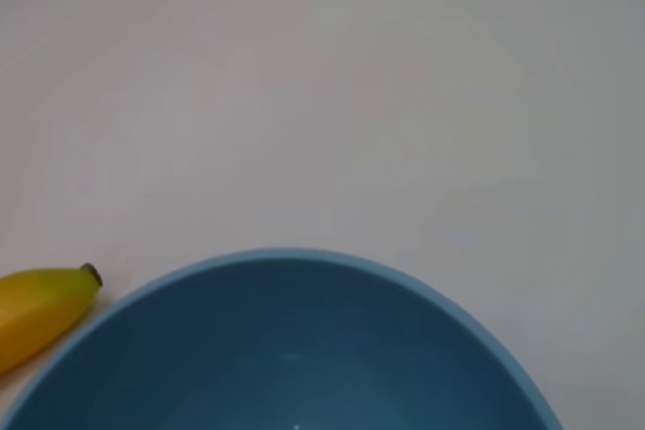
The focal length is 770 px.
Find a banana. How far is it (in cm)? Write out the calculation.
Location: (24, 310)
Opposite edges: (2, 277), (44, 347)
Apparent size = sqrt((44 - 2)^2 + (347 - 277)^2) = 82 px
Actual size: about 3.7 cm
Depth = focal length * actual size / apparent size = 770 * 3.7 / 82 = 34.7 cm
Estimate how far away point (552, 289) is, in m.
0.343
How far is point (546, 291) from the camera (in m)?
0.343
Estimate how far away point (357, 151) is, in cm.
42.7
